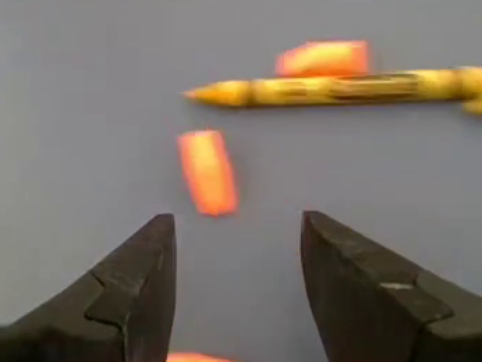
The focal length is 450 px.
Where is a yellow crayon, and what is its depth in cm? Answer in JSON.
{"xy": [413, 85], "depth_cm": 13.4}
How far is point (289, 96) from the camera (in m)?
0.144
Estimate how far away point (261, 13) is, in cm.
16.9
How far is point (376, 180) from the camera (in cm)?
13.0
